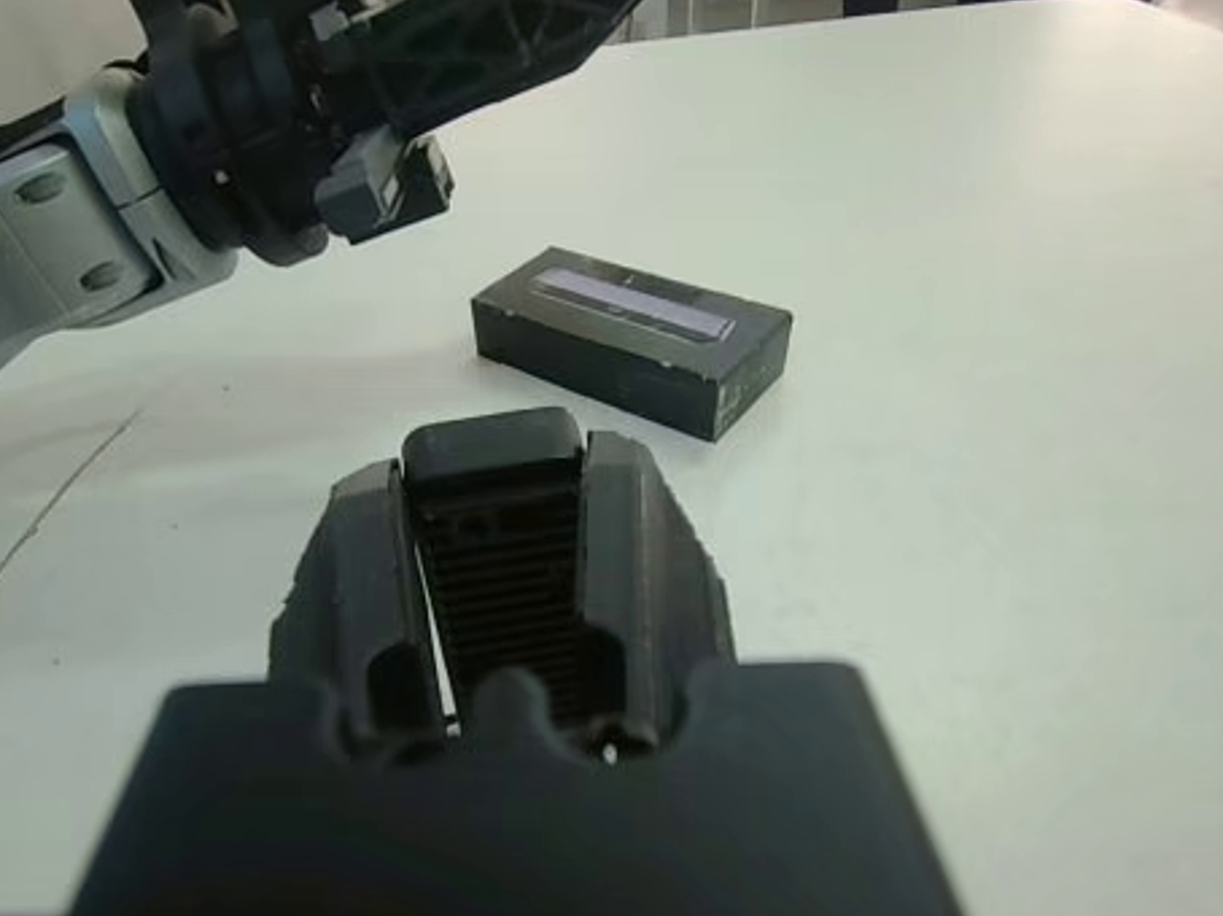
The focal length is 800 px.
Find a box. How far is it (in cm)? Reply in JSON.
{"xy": [682, 356], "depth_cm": 27.1}
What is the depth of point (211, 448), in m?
0.300
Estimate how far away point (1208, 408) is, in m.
0.268
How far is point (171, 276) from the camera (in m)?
0.231
